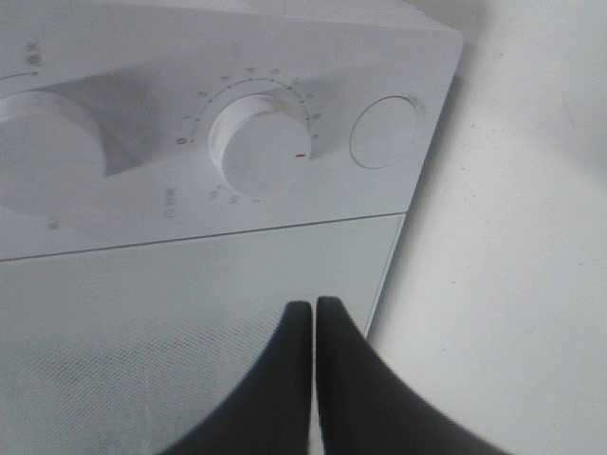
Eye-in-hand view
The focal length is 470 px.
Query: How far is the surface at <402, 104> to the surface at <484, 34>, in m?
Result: 0.053 m
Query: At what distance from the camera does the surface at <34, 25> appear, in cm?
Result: 14.0 cm
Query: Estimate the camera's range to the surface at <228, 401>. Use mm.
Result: 73 mm
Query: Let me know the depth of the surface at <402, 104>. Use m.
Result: 0.204 m
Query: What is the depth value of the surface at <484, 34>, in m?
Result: 0.216 m
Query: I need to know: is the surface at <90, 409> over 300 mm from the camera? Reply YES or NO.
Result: NO
